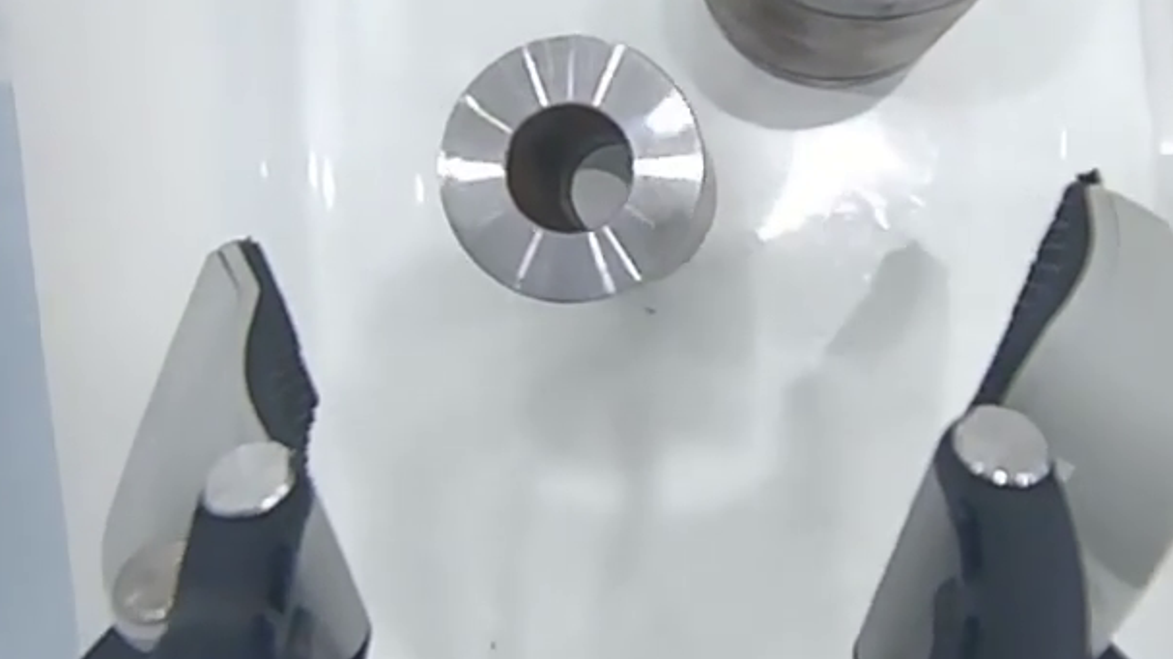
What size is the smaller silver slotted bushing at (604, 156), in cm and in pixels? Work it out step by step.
True span: about 3.7 cm
Opposite edges: (446, 216), (696, 122)
Span in pixels = sqrt((696 - 446)^2 + (216 - 122)^2) = 267 px
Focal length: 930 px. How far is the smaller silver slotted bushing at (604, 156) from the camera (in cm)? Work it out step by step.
Distance from the camera = focal length * true span / span in pixels = 930 * 3.7 / 267 = 12.9 cm
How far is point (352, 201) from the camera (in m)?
0.18
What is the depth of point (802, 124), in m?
0.18
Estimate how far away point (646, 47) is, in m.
0.18
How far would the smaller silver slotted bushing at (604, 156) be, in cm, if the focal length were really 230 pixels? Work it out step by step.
Distance from the camera = focal length * true span / span in pixels = 230 * 3.7 / 267 = 3.2 cm
